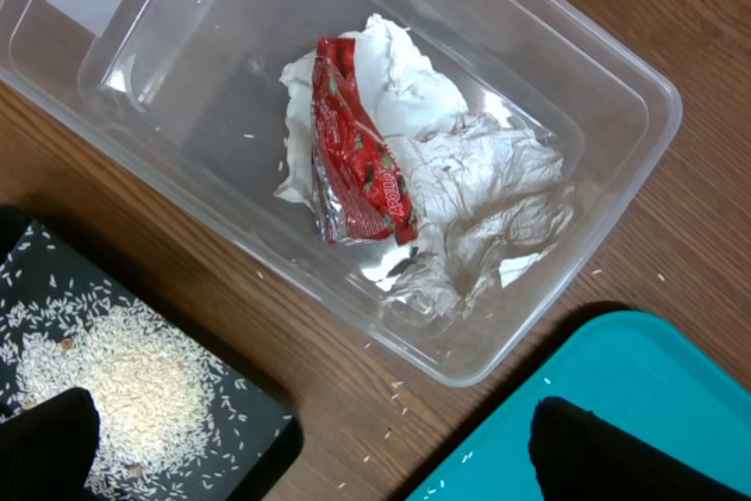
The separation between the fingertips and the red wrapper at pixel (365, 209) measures 19.6 cm.
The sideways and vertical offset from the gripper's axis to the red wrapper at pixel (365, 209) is 3.1 cm right and 2.7 cm down.
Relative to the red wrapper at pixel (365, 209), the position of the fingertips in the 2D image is lower.
